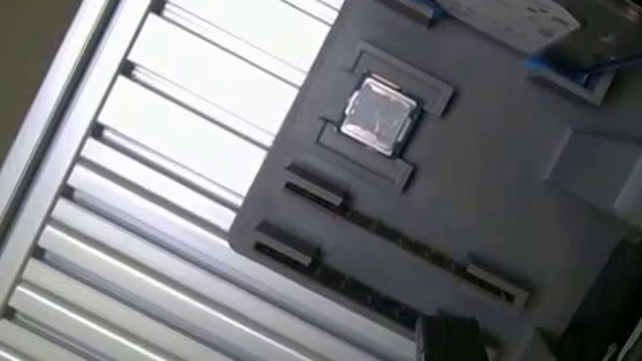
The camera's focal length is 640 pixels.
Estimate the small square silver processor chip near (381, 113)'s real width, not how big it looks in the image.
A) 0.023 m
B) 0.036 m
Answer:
B)
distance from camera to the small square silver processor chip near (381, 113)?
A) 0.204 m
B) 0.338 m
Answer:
B)
